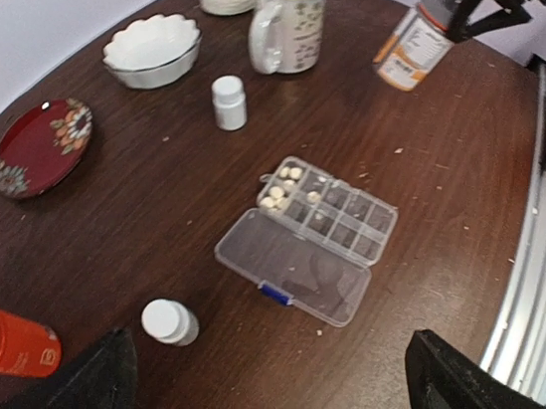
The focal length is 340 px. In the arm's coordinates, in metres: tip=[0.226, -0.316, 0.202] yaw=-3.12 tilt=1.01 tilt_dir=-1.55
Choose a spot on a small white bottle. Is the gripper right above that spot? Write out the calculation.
Small white bottle: pixel (230, 100)
Going straight down, the gripper lands at: (271, 369)
Error right in the image ≈ -0.044 m
Error up in the image ≈ 0.254 m
Image right, in the arm's axes = (cos(yaw), sin(yaw)) = (cos(-3.12), sin(-3.12)) = (-1.000, -0.022)
Image up, in the arm's axes = (-sin(yaw), cos(yaw)) = (0.022, -1.000)
Move = error right · image right + error up · image up = -0.044 · (-1.000, -0.022) + 0.254 · (0.022, -1.000) = (0.050, -0.253) m
Target = tip + move = (0.226, -0.316) + (0.050, -0.253) = (0.276, -0.569) m
Distance to move = √(0.050² + (-0.253)²) = 0.258 m
Lined up (within 0.02 m)? 0.258 ≥ 0.02, so no
